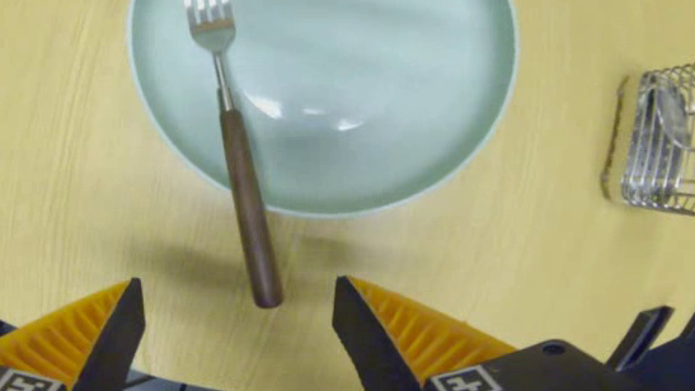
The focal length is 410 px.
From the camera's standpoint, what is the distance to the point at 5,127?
0.177 meters

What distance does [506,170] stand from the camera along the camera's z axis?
232 millimetres

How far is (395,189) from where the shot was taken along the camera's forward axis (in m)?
0.205

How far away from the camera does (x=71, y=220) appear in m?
0.194

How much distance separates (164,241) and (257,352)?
0.310ft

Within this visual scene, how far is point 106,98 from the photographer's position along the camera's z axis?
187 mm

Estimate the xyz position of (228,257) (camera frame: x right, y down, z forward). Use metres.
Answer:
(-0.062, 0.040, 0.212)

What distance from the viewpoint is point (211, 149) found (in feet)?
0.623

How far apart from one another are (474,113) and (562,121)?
0.256 feet

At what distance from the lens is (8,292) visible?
7.60 inches

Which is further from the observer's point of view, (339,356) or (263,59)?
(339,356)

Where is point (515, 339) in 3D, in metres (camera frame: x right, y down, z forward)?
(0.124, 0.123, 0.256)

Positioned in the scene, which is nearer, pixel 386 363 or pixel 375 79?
pixel 386 363

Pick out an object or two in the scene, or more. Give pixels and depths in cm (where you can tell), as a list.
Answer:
- pale green plate (402, 23): 20.3 cm
- wire cutlery holder (675, 131)
- fork (228, 125): 17.1 cm

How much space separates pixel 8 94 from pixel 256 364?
0.791 feet

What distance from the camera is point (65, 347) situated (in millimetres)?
88

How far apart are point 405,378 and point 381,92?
160 millimetres

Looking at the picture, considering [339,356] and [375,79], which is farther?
[339,356]
